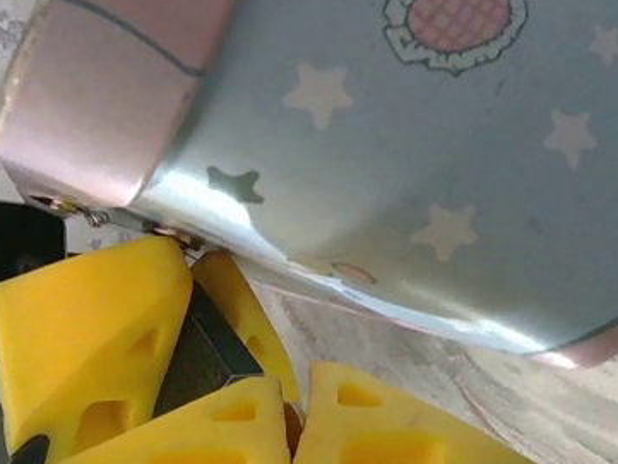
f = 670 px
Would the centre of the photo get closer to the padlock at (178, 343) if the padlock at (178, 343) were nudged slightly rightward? Yes.
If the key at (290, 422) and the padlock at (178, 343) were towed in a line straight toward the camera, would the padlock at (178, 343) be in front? No.
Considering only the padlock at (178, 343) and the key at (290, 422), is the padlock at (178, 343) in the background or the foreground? The background.
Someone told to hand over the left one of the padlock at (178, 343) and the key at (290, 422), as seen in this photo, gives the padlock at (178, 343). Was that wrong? No.
